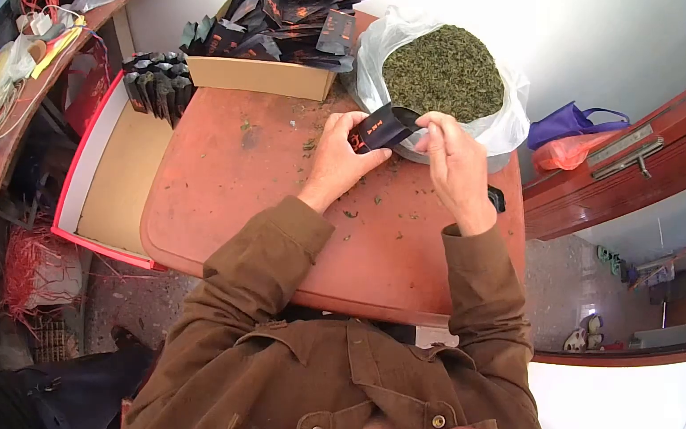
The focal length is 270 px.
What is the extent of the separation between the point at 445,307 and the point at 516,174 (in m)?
0.400

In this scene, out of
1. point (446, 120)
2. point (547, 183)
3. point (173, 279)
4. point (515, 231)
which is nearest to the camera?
point (446, 120)

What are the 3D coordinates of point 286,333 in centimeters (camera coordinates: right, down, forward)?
(-6.2, 12.8, 27.1)

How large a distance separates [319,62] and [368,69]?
7.9 centimetres

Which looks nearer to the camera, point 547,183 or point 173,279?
point 547,183

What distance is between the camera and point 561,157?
0.555 m

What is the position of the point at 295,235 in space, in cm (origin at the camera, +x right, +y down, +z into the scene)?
(-6.0, 2.7, 34.1)

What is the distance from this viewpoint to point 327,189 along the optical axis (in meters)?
0.343

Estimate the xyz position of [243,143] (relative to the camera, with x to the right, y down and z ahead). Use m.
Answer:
(-0.169, -0.120, 0.428)

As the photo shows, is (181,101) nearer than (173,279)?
Yes

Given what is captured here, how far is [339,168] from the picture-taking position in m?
0.342

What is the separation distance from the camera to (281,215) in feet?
1.137

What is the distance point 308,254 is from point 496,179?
1.499ft

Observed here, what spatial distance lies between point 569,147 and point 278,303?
2.619 feet

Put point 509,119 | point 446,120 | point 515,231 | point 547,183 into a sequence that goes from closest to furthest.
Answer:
point 446,120
point 509,119
point 515,231
point 547,183

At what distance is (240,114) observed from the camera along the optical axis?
44.0 cm

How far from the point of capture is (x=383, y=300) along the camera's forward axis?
0.418m

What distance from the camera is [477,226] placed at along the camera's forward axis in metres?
0.298

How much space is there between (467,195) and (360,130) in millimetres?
180

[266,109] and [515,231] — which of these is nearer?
[266,109]

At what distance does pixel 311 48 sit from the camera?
1.323 ft

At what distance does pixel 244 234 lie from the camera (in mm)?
330

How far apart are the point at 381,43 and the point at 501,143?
25.8 cm
